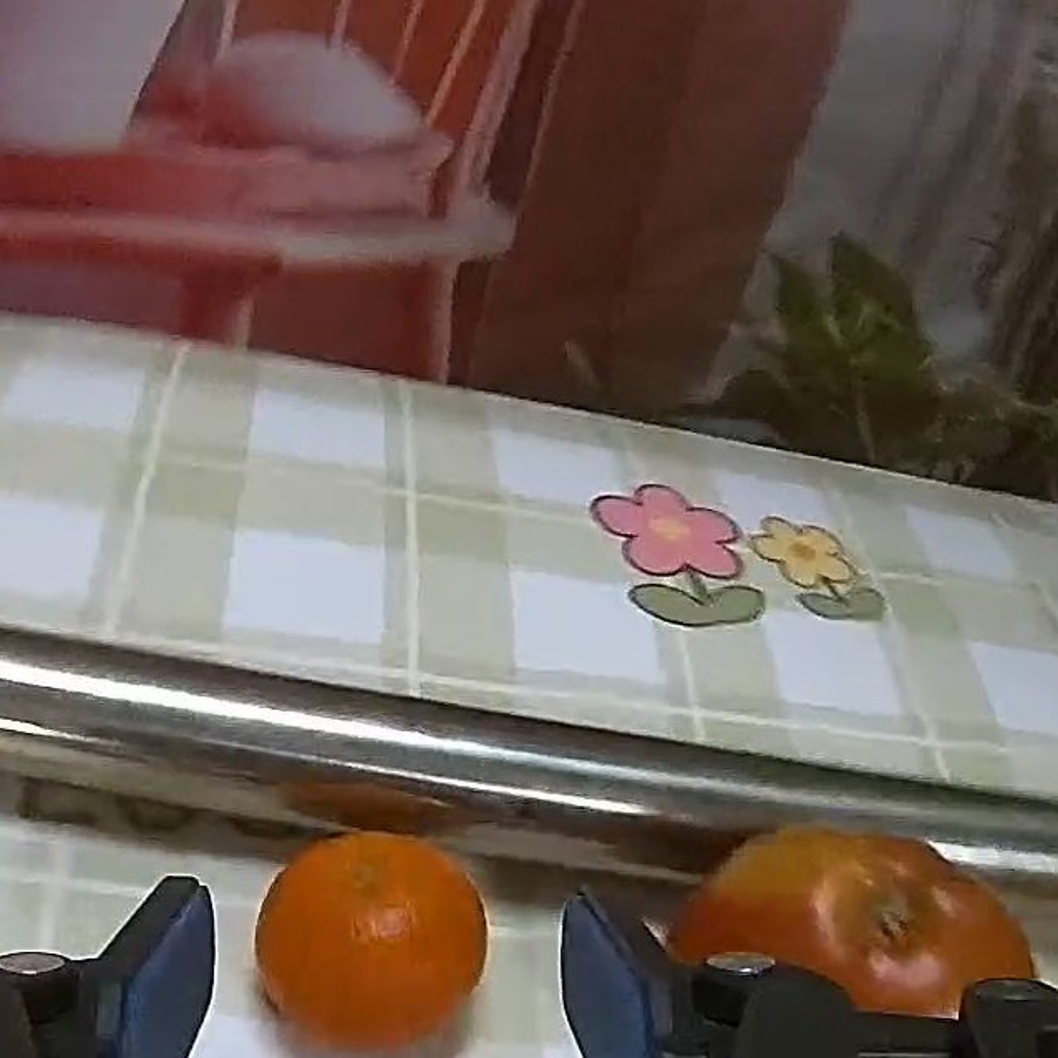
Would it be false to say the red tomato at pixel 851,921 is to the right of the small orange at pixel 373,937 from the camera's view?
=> no
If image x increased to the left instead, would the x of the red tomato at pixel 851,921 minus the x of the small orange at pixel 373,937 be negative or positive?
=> negative
